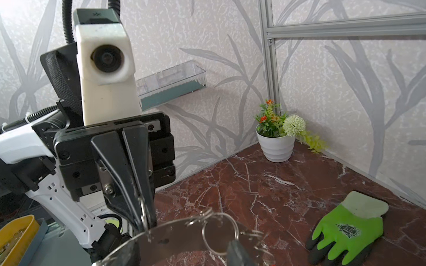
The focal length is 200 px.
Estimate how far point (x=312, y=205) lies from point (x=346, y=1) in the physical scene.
49.7 cm
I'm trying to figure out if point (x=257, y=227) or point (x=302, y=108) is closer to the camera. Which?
Point (x=257, y=227)
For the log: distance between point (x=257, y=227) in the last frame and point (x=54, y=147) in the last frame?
56.1 cm
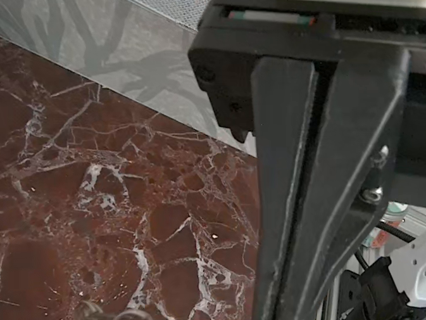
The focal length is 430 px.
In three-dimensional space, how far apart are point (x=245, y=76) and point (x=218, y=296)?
46.8 cm
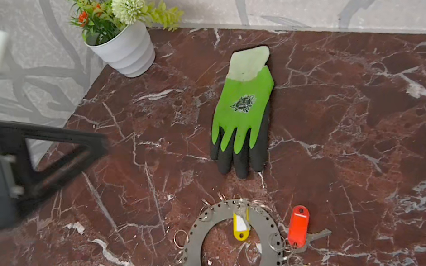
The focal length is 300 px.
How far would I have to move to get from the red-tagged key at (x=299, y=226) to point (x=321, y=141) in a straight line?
12.5 cm
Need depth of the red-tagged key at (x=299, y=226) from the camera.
39.4 cm
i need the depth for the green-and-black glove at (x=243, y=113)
50.7 cm
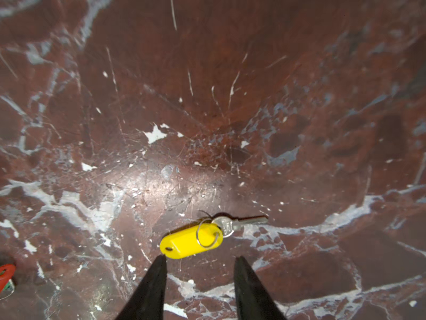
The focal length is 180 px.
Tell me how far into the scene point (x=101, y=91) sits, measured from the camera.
9.1 cm
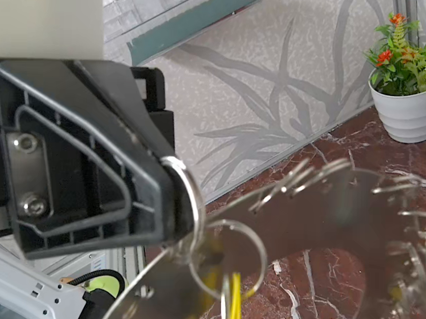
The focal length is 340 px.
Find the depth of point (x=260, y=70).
74.3 cm
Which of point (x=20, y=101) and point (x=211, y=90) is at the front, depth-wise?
Point (x=20, y=101)
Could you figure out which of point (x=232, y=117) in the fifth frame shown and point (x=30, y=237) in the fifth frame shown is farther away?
Point (x=232, y=117) in the fifth frame shown
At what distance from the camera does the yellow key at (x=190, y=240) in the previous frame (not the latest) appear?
12.6 cm
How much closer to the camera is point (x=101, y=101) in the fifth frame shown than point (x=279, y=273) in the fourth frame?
3.5 cm
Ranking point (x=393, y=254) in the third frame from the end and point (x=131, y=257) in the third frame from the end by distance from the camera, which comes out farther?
Point (x=131, y=257) in the third frame from the end
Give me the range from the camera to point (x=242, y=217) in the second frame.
67.6 cm
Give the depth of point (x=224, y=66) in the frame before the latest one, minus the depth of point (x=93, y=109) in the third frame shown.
-61.9 cm
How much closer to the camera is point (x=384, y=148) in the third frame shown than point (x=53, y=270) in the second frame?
12.9 cm
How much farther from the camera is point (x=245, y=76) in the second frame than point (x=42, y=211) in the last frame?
2.5 cm
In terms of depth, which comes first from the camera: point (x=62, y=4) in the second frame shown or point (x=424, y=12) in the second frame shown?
Point (x=424, y=12) in the second frame shown
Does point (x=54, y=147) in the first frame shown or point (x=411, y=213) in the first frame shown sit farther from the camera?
Point (x=411, y=213) in the first frame shown
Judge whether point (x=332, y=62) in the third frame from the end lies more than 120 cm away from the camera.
No
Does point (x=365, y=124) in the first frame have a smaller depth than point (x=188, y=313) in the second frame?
No
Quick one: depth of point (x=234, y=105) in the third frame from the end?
52.9 cm
